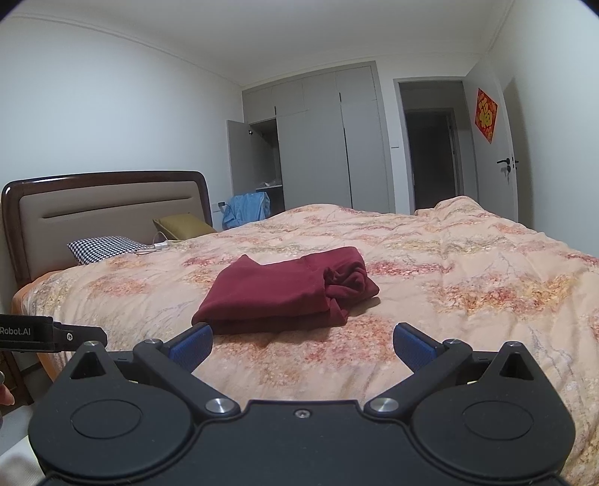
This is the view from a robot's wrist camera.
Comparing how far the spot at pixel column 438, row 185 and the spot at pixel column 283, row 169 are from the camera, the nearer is the spot at pixel column 283, row 169.
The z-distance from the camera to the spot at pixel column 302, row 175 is 3.27 m.
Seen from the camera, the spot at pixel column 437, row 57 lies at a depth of 2.33 m.
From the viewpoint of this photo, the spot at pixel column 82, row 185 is 1.38 m away.
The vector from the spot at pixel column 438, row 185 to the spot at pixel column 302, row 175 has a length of 2.20 m.
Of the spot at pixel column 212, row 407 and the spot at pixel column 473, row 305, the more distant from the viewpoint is the spot at pixel column 473, row 305.
